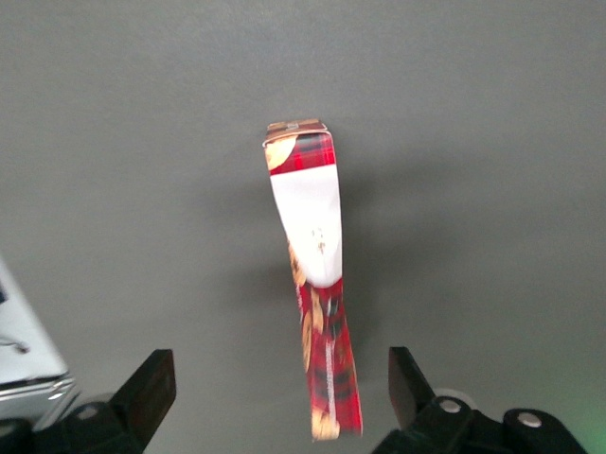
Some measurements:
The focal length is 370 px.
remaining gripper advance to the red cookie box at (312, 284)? 0.084 metres
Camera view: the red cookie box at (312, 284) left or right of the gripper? right
